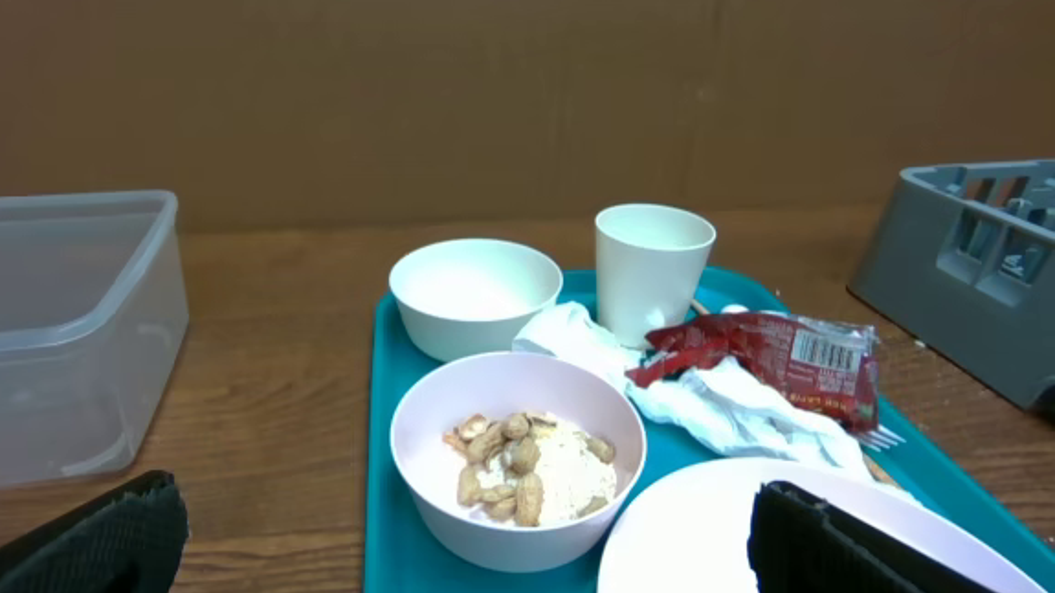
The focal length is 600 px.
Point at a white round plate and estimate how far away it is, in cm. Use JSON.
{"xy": [674, 573], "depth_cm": 26.2}
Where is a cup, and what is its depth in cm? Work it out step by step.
Pixel: (674, 230)
Edge pixels: (597, 276), (699, 276)
Size in pixels = 699 - 597 = 102 px
Actual size ≈ 6.5 cm
Depth = focal length * actual size / size in pixels = 600 * 6.5 / 102 = 38.2 cm
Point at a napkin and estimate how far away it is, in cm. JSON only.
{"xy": [734, 413], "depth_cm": 32.4}
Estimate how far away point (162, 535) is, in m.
0.089
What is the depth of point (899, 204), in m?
0.453
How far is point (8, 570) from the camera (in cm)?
6.2
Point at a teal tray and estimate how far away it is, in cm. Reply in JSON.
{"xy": [424, 586], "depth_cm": 26.2}
